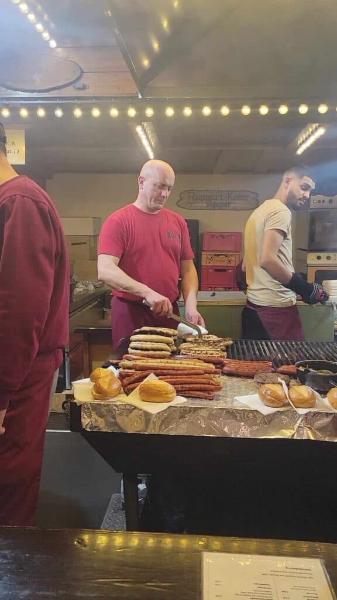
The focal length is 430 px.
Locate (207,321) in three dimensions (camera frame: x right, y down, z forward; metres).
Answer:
(0.28, 0.15, 3.06)

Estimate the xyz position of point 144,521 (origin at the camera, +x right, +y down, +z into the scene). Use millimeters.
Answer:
(-103, 939, 1817)

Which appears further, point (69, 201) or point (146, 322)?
point (69, 201)

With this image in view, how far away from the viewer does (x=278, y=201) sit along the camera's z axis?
285cm

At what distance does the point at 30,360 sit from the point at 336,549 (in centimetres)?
85

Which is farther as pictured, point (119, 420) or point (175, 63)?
point (175, 63)

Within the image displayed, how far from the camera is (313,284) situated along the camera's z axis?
9.60ft

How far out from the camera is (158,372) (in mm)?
1398

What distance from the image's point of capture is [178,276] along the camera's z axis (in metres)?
2.59

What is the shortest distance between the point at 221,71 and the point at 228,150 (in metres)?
0.49

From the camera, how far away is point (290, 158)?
9.20 feet

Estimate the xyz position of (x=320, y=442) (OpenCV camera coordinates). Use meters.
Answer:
(0.43, 0.40, 1.20)

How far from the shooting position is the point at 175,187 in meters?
2.90

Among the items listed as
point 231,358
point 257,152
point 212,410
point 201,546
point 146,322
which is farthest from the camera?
point 257,152

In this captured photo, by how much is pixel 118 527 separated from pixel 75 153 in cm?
225

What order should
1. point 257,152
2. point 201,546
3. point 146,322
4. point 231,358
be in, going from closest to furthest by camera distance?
point 201,546
point 231,358
point 146,322
point 257,152

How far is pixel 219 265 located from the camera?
301 cm

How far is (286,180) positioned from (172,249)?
95cm

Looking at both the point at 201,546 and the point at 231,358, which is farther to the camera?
the point at 231,358

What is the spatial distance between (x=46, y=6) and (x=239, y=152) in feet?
4.47

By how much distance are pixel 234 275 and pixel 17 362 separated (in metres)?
2.05

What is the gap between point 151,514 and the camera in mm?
1879

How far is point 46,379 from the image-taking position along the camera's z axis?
1.35 metres
